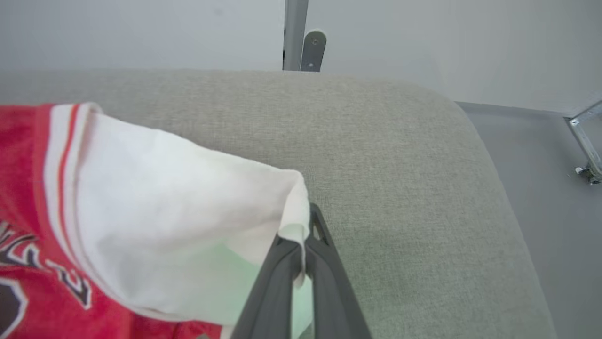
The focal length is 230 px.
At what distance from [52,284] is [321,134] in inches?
8.90

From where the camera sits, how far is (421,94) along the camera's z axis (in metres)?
0.284

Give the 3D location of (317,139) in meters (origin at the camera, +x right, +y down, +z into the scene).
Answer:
(0.018, -0.027, 0.219)

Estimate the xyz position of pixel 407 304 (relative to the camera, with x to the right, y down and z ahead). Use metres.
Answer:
(0.079, 0.098, 0.164)

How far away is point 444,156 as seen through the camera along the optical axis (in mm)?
241

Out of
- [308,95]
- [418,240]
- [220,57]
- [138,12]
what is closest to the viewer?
[418,240]

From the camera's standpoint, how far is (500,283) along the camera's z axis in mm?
184

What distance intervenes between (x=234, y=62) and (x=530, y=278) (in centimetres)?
46.8

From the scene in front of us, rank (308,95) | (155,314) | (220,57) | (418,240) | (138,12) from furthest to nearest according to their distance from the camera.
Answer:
1. (220,57)
2. (138,12)
3. (308,95)
4. (418,240)
5. (155,314)

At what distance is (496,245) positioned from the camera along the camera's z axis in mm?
200

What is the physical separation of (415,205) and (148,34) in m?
0.427

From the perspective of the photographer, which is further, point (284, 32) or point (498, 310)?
point (284, 32)

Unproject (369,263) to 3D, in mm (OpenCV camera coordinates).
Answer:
(53, 71, 173)

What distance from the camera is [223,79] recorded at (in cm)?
24.0

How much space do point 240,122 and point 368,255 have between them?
0.156 meters

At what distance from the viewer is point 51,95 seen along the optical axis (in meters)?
0.201

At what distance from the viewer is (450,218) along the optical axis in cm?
20.5

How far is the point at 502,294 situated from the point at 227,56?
0.459 metres

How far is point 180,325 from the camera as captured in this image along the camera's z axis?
144 millimetres

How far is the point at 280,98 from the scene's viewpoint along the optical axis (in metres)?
0.238

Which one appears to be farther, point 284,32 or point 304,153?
point 284,32

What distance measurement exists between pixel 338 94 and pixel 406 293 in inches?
7.72
